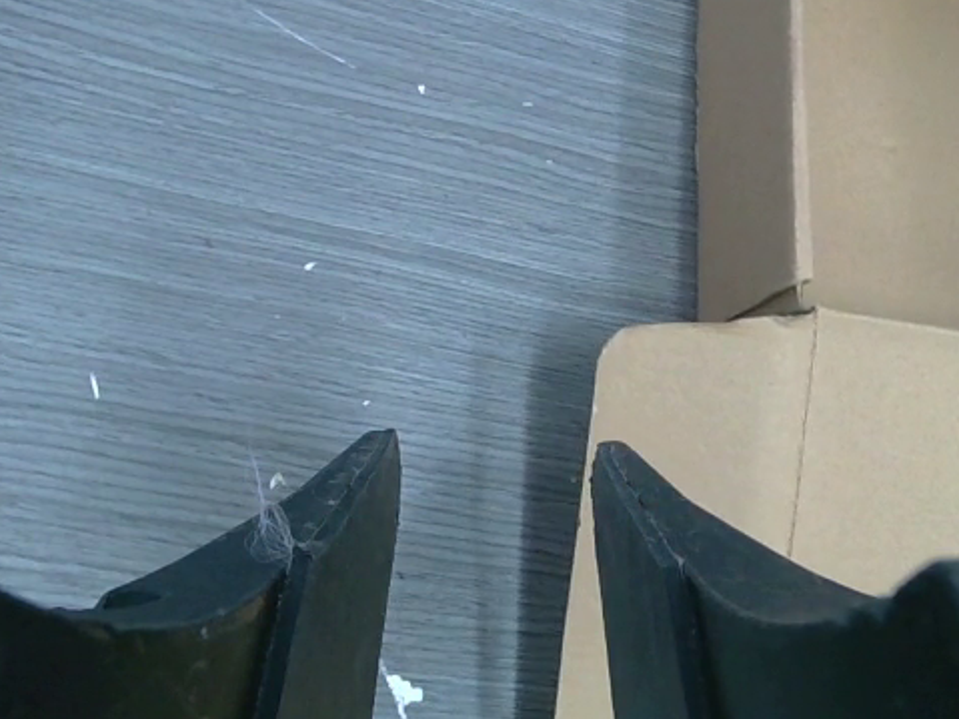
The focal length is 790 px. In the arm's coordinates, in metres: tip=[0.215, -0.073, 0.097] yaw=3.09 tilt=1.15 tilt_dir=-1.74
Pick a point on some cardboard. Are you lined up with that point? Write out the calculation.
Cardboard: pixel (869, 445)
Spot straight below the gripper: (419, 486)
Offset right in the picture ≈ 0.109 m
Offset up in the picture ≈ 0.008 m
Picture right, in the arm's axes = (cos(yaw), sin(yaw)) = (cos(3.09), sin(3.09)) = (-0.999, 0.052)
Picture up, in the arm's axes = (-sin(yaw), cos(yaw)) = (-0.052, -0.999)
Move = offset right · picture right + offset up · picture up = 0.109 · (-0.999, 0.052) + 0.008 · (-0.052, -0.999) = (-0.109, -0.002) m
New position = tip + move = (0.215, -0.073) + (-0.109, -0.002) = (0.106, -0.075) m
Distance to move = √((-0.109)² + (-0.002)²) = 0.109 m
Lined up (within 0.02 m)? 0.109 ≥ 0.02, so no
